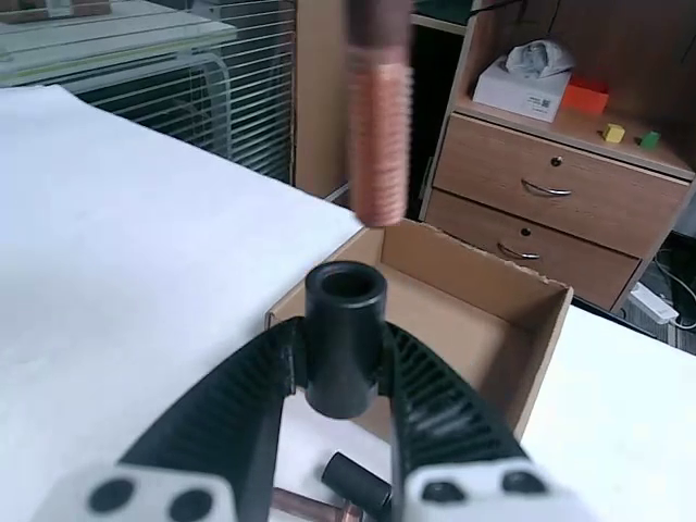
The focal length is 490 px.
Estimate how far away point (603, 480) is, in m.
0.287
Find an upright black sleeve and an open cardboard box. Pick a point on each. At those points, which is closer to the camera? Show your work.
Upright black sleeve: at (346, 325), depth: about 11.5 cm
Open cardboard box: at (479, 317), depth: about 38.4 cm
Depths: 11.5 < 38.4
Answer: upright black sleeve
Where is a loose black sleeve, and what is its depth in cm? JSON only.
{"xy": [356, 483], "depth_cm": 24.8}
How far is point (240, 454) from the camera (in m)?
0.085
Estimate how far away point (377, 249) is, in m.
0.415
